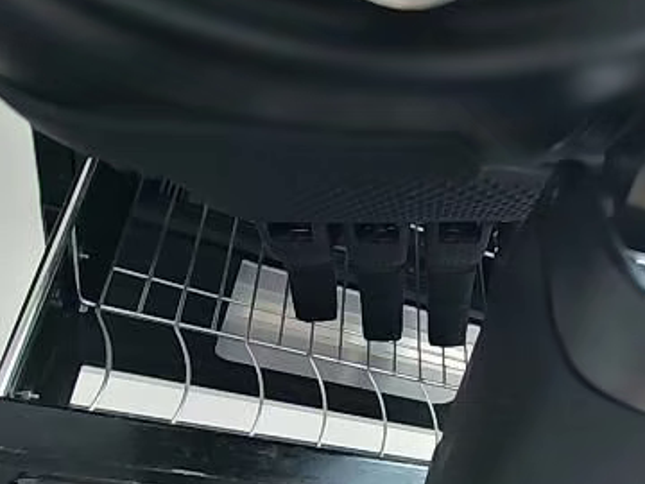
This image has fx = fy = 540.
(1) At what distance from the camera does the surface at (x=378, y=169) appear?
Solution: 65 mm
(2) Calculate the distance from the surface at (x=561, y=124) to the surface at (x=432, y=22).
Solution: 16 mm
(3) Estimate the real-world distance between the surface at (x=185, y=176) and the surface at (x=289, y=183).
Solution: 12 mm
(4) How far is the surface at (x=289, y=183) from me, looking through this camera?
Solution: 72 mm
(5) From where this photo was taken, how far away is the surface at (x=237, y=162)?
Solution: 67 mm
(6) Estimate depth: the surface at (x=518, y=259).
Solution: 61 mm
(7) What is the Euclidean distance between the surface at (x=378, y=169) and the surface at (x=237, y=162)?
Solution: 16 mm
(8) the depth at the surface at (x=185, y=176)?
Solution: 72 mm
